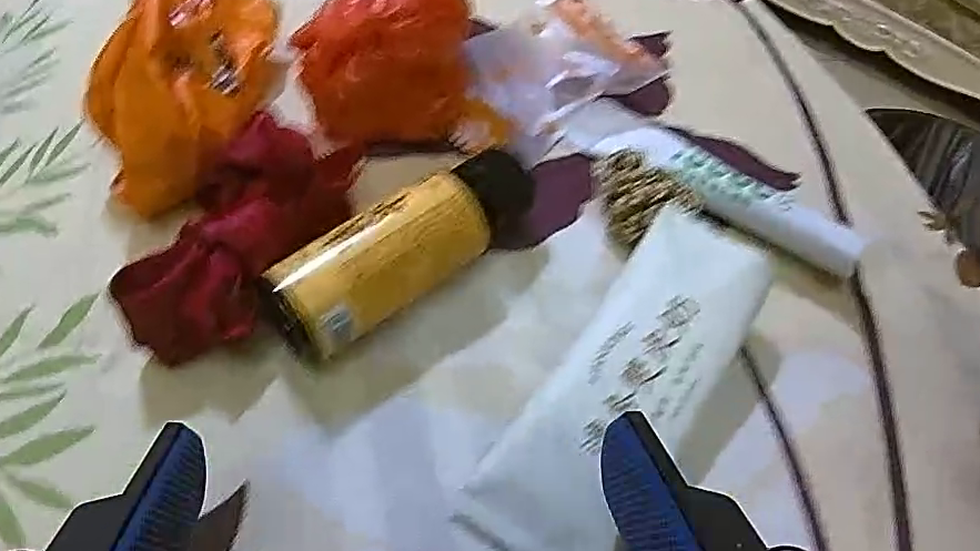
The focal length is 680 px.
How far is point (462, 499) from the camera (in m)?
0.134
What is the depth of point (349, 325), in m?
0.145
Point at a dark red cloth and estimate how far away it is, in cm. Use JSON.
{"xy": [228, 259], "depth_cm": 15.1}
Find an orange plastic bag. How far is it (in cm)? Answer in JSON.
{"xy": [183, 82], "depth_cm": 17.5}
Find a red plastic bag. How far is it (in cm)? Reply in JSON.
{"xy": [389, 49], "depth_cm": 17.8}
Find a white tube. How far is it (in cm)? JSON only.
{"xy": [727, 199], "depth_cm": 17.2}
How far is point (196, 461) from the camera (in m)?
0.113
